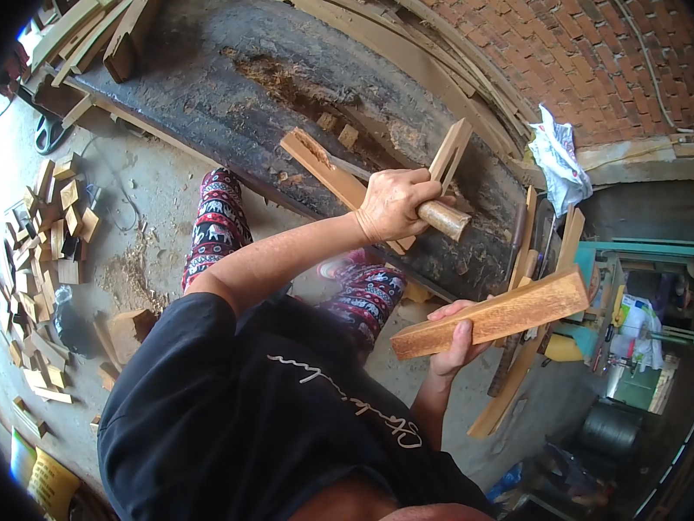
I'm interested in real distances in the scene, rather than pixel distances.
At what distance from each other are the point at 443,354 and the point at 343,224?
0.688 feet

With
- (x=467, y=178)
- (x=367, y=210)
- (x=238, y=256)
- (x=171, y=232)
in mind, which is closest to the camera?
(x=238, y=256)

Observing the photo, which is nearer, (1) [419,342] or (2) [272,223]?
(1) [419,342]

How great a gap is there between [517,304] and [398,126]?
428 mm

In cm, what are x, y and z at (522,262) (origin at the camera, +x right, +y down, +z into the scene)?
(47.8, 0.4, 61.6)

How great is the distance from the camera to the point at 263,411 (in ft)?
0.529

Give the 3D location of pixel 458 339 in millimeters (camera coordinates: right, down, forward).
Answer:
(130, 92, 284)

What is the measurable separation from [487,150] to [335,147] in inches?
16.20

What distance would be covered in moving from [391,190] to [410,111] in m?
0.326

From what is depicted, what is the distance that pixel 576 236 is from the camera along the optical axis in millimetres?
719

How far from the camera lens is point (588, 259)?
4.129 ft

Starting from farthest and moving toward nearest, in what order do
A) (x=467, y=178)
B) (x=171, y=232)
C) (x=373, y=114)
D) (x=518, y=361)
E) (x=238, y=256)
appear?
(x=171, y=232) → (x=518, y=361) → (x=467, y=178) → (x=373, y=114) → (x=238, y=256)

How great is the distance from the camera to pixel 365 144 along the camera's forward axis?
672mm

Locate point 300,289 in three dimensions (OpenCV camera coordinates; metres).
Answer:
(-0.202, 0.124, 1.141)

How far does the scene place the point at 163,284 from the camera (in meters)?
0.931

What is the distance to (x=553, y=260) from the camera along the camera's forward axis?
70.3 centimetres

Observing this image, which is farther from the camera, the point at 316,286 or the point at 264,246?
the point at 316,286

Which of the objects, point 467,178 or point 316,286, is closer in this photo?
point 467,178

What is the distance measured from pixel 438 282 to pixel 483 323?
0.261 metres

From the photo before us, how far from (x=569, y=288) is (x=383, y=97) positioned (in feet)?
1.588

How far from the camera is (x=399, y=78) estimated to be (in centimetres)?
48.6

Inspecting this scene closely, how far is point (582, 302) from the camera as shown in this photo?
0.181 meters

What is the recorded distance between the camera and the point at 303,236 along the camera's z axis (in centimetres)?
31.6
